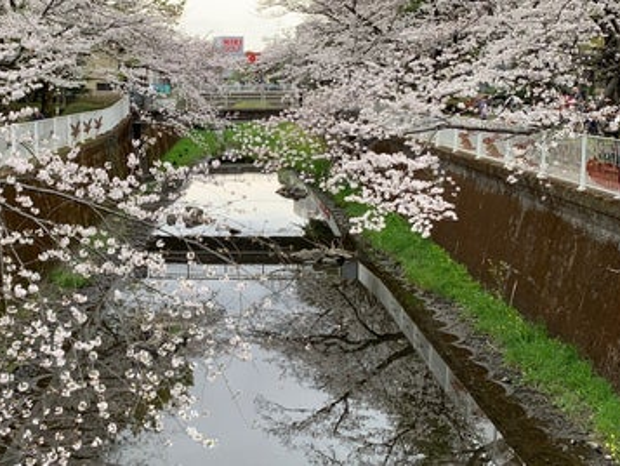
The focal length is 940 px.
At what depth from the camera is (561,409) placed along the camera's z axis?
39.1 ft

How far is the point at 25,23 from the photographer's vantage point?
18.9 m

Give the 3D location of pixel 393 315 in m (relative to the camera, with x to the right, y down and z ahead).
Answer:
(1.55, 1.55, 17.93)

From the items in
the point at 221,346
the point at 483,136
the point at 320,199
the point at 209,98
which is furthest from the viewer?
the point at 209,98

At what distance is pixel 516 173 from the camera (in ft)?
56.0

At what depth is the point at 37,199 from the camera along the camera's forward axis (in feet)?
58.5

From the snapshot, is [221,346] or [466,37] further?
[466,37]

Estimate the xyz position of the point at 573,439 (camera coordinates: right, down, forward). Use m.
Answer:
(2.98, 2.35, 11.12)

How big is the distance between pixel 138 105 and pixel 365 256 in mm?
23888

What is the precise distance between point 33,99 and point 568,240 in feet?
78.2

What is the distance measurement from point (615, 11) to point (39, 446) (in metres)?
11.4

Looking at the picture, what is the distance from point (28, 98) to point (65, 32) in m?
11.3

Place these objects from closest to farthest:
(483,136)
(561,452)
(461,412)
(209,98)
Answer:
(561,452) < (461,412) < (483,136) < (209,98)

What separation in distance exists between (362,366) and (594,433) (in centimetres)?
484

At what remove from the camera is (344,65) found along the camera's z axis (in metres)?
27.4

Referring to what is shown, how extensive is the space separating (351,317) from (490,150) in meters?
4.94

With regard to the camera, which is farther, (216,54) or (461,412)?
(216,54)

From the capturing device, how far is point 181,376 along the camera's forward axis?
14032mm

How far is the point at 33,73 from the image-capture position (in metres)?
16.4

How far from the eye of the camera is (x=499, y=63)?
16.8 m

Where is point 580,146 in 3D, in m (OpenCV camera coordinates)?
(4.07, -1.30, 14.79)

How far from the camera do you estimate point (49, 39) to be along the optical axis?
19961 millimetres
